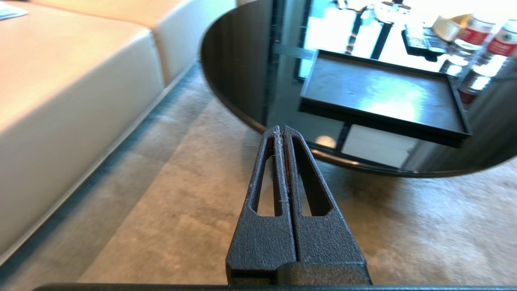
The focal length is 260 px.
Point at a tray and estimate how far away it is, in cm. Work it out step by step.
Position in the image: (394, 98)
Opposite edges: (307, 77), (464, 113)
Apparent size = √((464 - 307)² + (113 - 77)²) = 161 px
Physical size ≈ 35.3 cm
Depth = focal length × physical size / apparent size = 260 × 35.3 / 161 = 57.0 cm
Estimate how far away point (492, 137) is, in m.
0.54
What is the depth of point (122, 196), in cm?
91.0
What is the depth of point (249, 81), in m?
0.63
